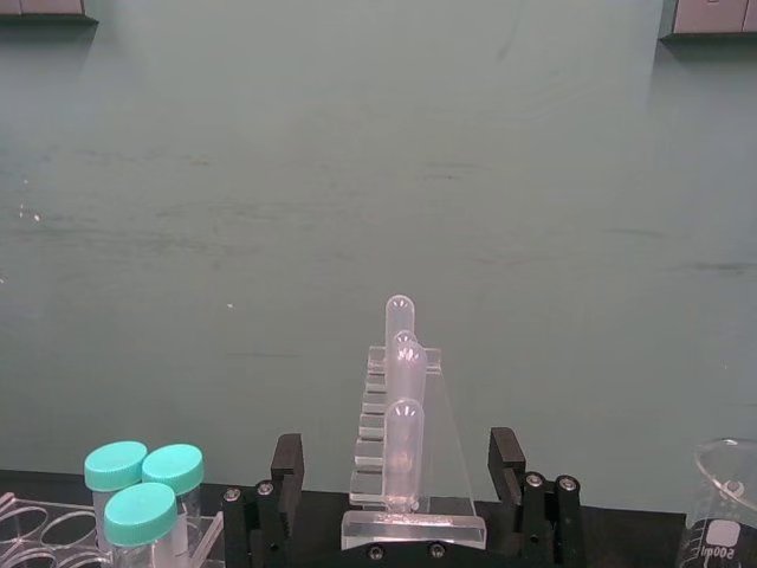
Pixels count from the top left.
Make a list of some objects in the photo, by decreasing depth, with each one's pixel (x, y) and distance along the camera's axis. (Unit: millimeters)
clear glass beaker: [720, 530], 324 mm
vial with teal cap: [179, 466], 270 mm
vial with teal cap: [112, 468], 268 mm
vial with teal cap: [141, 518], 231 mm

